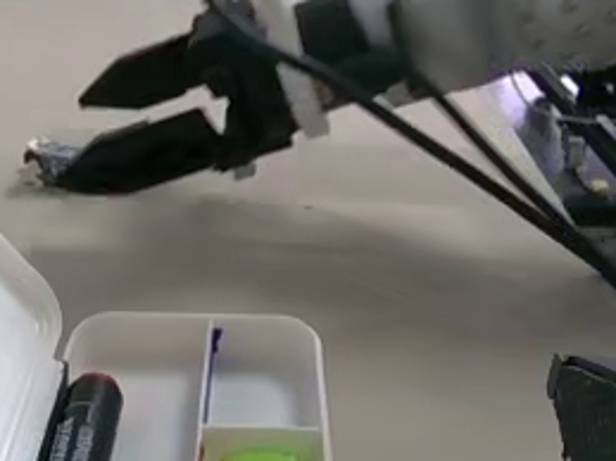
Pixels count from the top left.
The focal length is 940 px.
Report the depth value at pixel [348, 414].
(a) 29.5 cm
(b) 13.8 cm
(c) 20.2 cm
Answer:
(a)
farther from camera: pixel [410, 343] or pixel [98, 226]?
(a) pixel [410, 343]
(b) pixel [98, 226]
Answer:
(b)
How distant is pixel [426, 338] from pixel [98, 226]?
(a) 64.2 cm
(b) 14.9 cm
(c) 31.0 cm
Answer:
(b)
What distance separates pixel [165, 305] from the camera?
(a) 51.3 cm
(b) 76.3 cm
(c) 34.6 cm
(d) 113.3 cm
Answer:
(c)
What's the distance to pixel [586, 3] from the camera position?
(a) 35.8 cm
(b) 71.5 cm
Answer:
(a)
How far is pixel [545, 32] from me, looking through this camera?
(a) 36.6 cm
(b) 63.5 cm
(c) 21.1 cm
(d) 110.1 cm
Answer:
(a)
